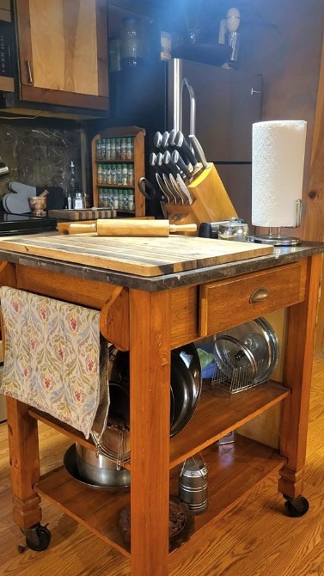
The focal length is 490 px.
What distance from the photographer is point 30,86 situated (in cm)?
239

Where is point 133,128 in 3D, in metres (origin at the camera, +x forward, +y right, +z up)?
(2.68, -0.15, 0.86)

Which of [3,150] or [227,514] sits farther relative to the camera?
[3,150]

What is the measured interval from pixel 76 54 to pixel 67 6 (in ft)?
0.71

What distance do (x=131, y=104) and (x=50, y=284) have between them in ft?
5.96

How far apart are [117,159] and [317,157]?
45.2 inches

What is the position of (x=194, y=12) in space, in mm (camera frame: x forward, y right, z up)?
(2937, 192, 1621)

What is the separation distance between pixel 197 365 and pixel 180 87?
166 cm

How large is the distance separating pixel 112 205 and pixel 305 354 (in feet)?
5.74

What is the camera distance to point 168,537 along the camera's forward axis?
1.19 meters

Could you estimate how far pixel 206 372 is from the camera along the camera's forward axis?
1.65m

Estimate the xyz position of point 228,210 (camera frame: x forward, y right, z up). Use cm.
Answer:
(166, 22, 26)

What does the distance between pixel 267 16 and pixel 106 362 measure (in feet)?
9.07

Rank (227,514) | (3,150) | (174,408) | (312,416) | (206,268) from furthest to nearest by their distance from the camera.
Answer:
1. (3,150)
2. (312,416)
3. (227,514)
4. (174,408)
5. (206,268)

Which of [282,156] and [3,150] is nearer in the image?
[282,156]

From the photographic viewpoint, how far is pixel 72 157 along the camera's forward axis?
10.0ft

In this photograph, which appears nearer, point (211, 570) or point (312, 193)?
point (211, 570)

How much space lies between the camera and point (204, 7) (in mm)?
2969

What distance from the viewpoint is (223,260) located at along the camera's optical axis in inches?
41.9

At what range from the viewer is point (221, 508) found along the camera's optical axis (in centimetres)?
131

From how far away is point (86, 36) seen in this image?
258 cm

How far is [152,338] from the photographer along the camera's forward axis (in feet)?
3.06

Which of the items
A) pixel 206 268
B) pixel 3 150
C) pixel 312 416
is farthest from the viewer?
pixel 3 150
